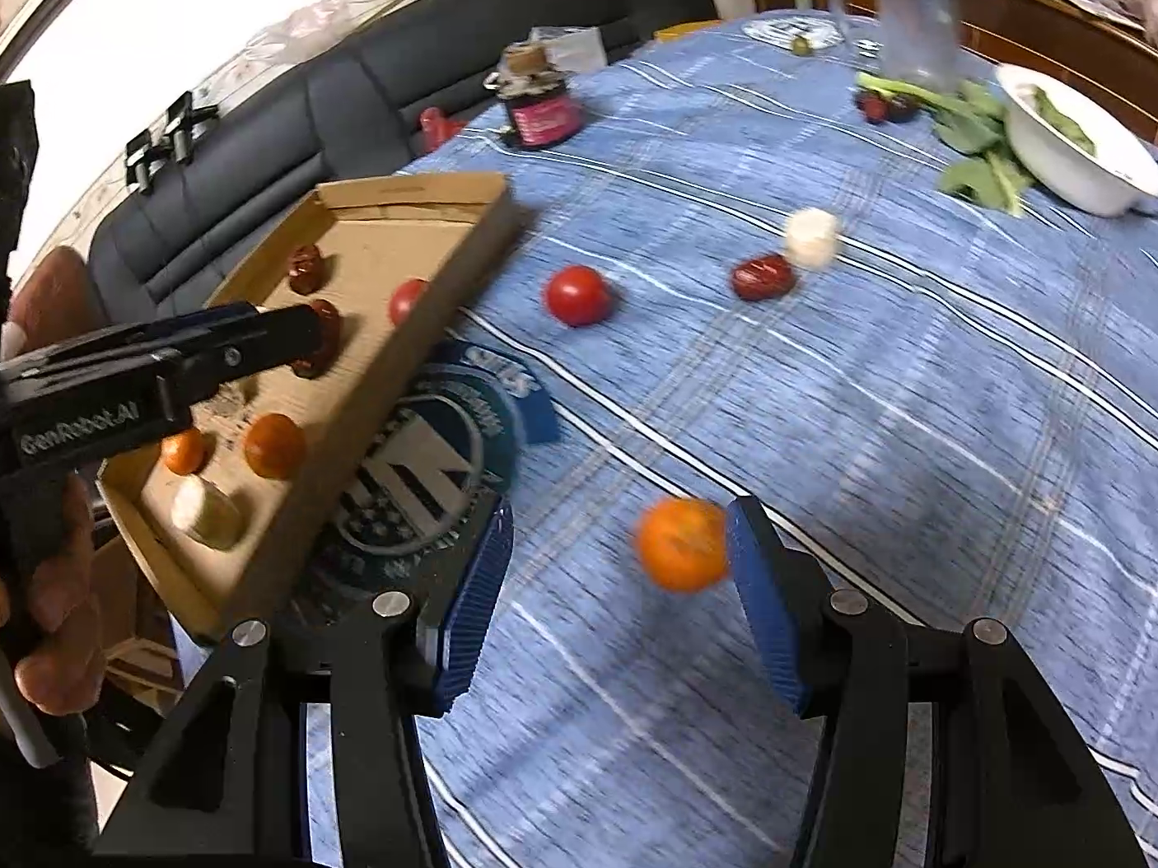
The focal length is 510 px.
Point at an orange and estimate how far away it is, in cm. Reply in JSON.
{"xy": [682, 534], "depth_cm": 15.2}
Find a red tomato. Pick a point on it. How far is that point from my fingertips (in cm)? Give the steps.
Where the fingertips would meet: at (619, 514), depth: about 12.9 cm
Red tomato: at (576, 296), depth: about 23.5 cm
Ahead = object depth - fingertip depth = 23.5 - 12.9 = 10.6 cm
Right of the fingertips: about -1.9 cm
Down from the fingertips: about -7.3 cm
Straight-line distance = sqrt(ahead^2 + right^2 + down^2) = sqrt(10.6^2 + (-1.9)^2 + (-7.3)^2) = 13.0 cm
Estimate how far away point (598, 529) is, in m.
0.184
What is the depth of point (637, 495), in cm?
19.0
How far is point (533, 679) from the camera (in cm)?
15.2
